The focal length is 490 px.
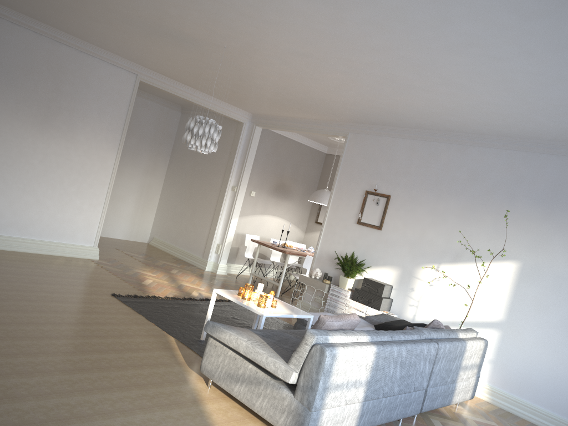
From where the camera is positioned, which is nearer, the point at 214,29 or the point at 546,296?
the point at 214,29

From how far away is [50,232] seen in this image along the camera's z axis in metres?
6.50

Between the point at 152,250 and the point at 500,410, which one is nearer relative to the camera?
the point at 500,410

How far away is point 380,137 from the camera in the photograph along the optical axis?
6612mm

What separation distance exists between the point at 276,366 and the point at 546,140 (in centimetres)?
384

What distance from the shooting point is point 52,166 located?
6347 millimetres

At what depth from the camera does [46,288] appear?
5002mm

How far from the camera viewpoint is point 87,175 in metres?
6.69

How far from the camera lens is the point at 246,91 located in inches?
261

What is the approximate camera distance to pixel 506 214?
5.06m

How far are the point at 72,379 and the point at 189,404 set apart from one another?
0.77 m

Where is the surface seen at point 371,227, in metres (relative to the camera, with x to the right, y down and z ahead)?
(1.15, 0.09, 6.46)

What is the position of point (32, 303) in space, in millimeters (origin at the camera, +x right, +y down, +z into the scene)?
(-2271, 744, 4441)

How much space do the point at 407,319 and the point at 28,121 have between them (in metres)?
5.23

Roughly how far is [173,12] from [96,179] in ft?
10.8

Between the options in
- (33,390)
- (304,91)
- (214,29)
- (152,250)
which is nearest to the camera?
(33,390)

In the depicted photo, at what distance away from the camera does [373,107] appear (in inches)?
222

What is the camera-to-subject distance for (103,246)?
816cm

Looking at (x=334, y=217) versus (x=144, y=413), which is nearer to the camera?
(x=144, y=413)

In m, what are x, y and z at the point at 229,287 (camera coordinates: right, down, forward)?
(-0.84, 1.02, 7.53)

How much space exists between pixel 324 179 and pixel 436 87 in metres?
5.62

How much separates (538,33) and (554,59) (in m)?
0.39

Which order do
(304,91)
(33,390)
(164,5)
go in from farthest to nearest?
(304,91) → (164,5) → (33,390)
